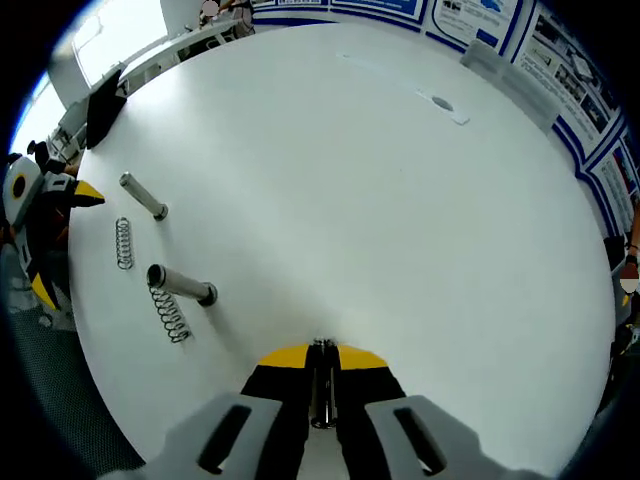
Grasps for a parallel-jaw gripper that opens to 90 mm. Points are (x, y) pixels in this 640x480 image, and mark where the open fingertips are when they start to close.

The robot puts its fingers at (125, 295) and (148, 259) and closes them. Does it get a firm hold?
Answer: No

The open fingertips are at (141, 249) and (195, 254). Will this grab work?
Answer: No

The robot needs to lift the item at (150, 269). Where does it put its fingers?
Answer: [[179, 315], [194, 259]]

